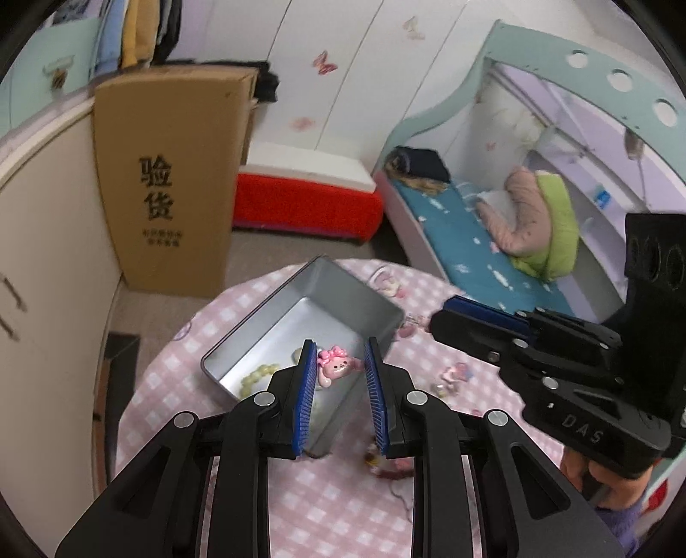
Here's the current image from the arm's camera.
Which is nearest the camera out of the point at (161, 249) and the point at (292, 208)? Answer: The point at (161, 249)
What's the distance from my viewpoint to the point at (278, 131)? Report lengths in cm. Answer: 119.7 cm
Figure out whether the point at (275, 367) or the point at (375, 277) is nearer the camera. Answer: The point at (275, 367)
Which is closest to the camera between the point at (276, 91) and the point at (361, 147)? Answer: The point at (276, 91)
